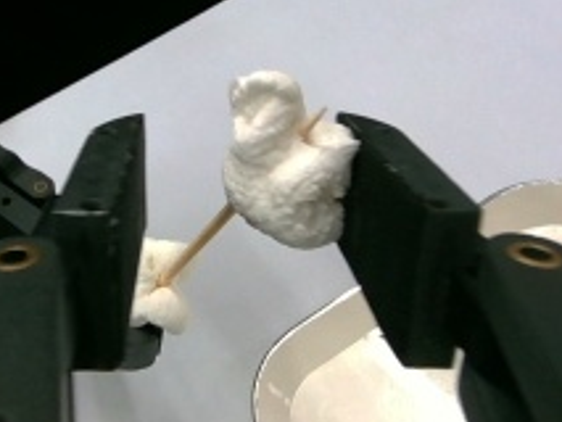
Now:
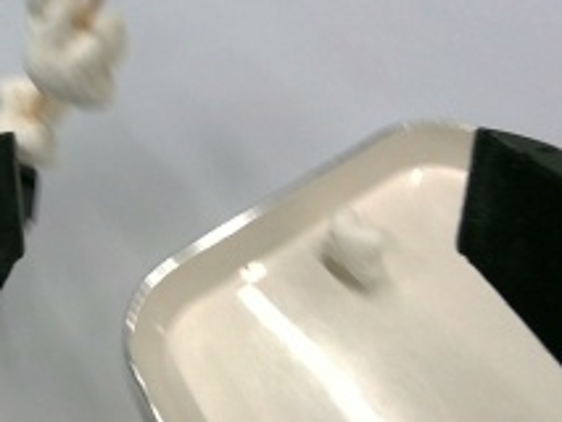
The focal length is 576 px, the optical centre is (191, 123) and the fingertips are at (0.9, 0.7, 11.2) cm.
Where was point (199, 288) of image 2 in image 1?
[318, 357]
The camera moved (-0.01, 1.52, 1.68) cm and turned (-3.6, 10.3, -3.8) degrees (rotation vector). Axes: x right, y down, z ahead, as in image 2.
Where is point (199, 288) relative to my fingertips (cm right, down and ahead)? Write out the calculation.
Same point in image 1: (318, 357)
Lens distortion: small
Corrected for the turn = (318, 357) rotated by (3.6, -10.3, 3.8) degrees = (197, 316)
Shift in y = 316 - 288 = 28 px
Pixels from centre = 316 - 123 = 193 px
Depth = (focal length * move down - pixels from centre * move ahead) / shift = (576 * 1.52 - 193 * 1.68) / 28 = (875.52 - 324.24) / 28 = 551.28 / 28 = 19.7 cm
Right of the camera = (x - centre x) * depth / focal length = (199 - 191) * 19.7 / 576 = 0.3 cm
Down from the camera = (y - centre y) * depth / focal length = (288 - 123) * 19.7 / 576 = 5.6 cm
Offset = (right, down, depth) - fingertips = (0.3, 5.6, 19.7) - (0.9, 0.7, 11.2) = (-0.6, 4.9, 8.5) cm
Between the fingers? no
